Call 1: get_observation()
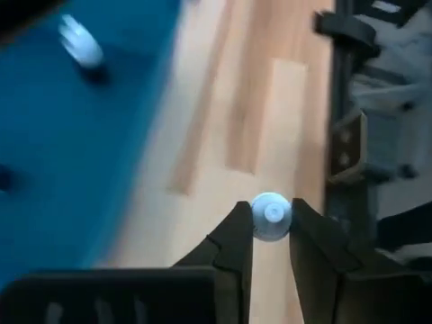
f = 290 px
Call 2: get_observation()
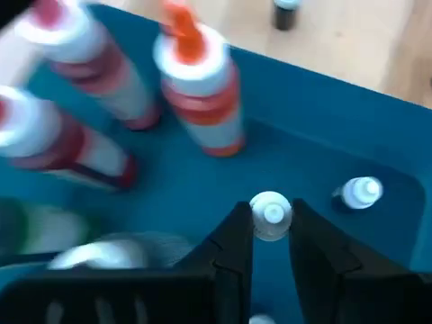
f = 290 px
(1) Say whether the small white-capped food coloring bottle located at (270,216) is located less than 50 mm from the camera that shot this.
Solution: No.
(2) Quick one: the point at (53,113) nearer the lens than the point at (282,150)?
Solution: Yes.
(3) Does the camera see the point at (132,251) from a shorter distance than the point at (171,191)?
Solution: Yes.
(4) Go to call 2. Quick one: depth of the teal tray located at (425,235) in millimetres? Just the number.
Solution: 175
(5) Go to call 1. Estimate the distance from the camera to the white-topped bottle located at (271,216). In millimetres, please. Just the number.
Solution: 102
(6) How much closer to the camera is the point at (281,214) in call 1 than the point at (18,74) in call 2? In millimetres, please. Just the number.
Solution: 162
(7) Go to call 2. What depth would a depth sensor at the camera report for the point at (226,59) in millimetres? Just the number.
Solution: 127
